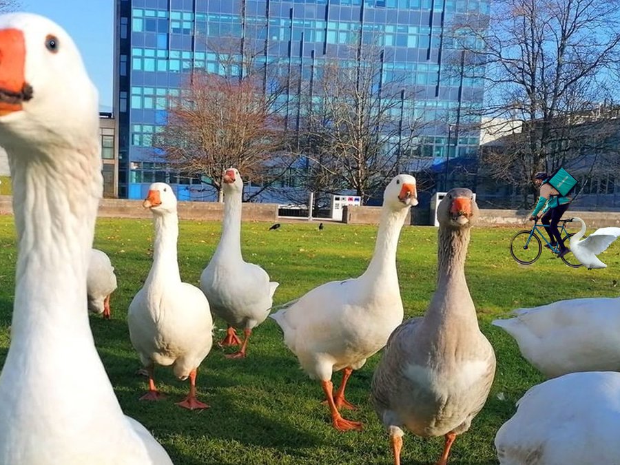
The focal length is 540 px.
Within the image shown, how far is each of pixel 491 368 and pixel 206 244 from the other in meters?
11.7

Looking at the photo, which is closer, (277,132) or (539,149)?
(539,149)

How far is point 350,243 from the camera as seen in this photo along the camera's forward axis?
16.2 metres

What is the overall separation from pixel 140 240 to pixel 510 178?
954 inches

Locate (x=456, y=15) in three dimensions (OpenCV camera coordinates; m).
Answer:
(11.05, -16.38, 41.24)

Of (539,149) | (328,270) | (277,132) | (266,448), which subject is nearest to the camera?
(266,448)

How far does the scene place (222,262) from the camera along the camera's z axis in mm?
6172

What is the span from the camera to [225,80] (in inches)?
1466

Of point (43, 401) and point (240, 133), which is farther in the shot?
point (240, 133)

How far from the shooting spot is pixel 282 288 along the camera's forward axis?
30.0 feet

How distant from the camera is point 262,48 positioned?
142 feet

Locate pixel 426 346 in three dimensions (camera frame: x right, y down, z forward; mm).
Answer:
(722, 711, 3394)

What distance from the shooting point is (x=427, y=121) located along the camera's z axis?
147 feet

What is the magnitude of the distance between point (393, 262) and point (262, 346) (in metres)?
2.57

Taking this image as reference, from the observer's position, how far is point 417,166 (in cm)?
4305

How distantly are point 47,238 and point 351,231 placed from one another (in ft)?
63.4

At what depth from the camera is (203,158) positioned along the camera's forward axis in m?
34.7

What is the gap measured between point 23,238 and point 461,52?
37069mm

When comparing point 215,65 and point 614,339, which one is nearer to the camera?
point 614,339

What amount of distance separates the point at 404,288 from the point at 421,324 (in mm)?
5860

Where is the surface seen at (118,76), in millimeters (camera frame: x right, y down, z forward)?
(-15925, -12926, 44990)

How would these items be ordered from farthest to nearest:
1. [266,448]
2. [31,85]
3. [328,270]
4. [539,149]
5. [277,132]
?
[277,132] > [539,149] > [328,270] > [266,448] > [31,85]

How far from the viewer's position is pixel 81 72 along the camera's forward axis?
145cm
